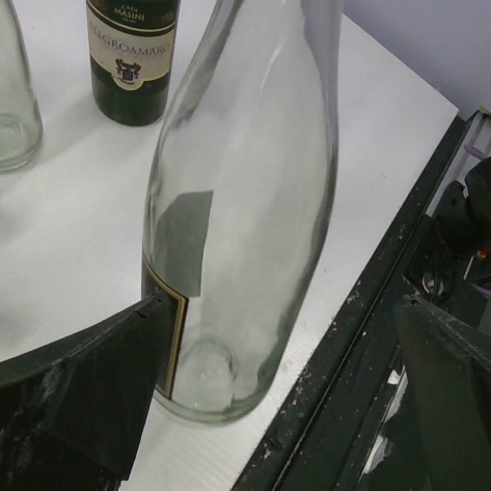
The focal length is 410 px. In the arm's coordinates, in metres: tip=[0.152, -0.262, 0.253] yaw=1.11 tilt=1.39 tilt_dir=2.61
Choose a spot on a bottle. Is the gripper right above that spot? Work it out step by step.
Bottle: at (131, 31)
Going straight down, the gripper lands at: (249, 340)
Gap right in the picture ≈ -0.100 m
Gap up in the picture ≈ 0.264 m
Picture right, in the arm's axes = (cos(yaw), sin(yaw)) = (cos(1.11), sin(1.11)) = (0.445, 0.896)
Picture up, in the arm's axes = (-sin(yaw), cos(yaw)) = (-0.896, 0.445)
Move = gap right × picture right + gap up × picture up = -0.100 × (0.445, 0.896) + 0.264 × (-0.896, 0.445) = (-0.281, 0.028) m
Target = tip + move = (0.152, -0.262) + (-0.281, 0.028) = (-0.129, -0.234) m
Distance to move = √((-0.281)² + 0.028²) = 0.282 m
Lined up (within 0.02 m)? 0.282 ≥ 0.02, so no
